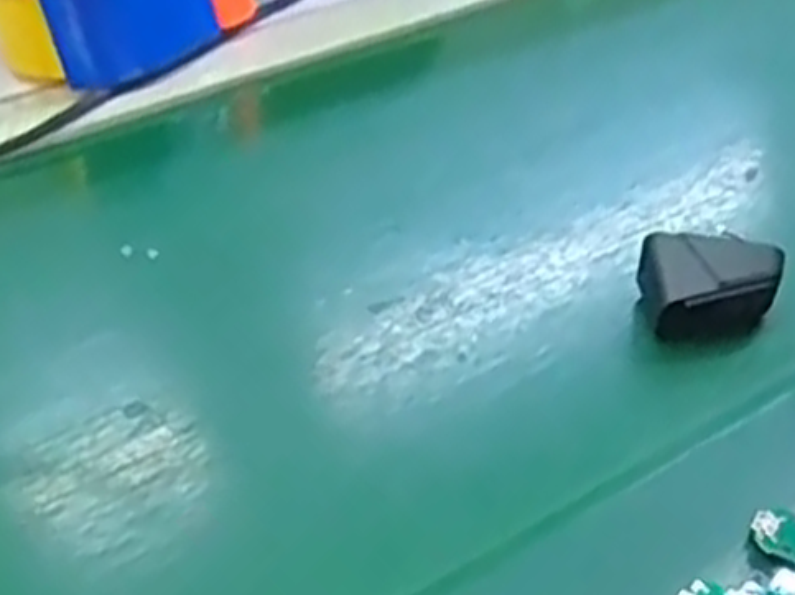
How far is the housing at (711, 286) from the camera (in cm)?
57.8
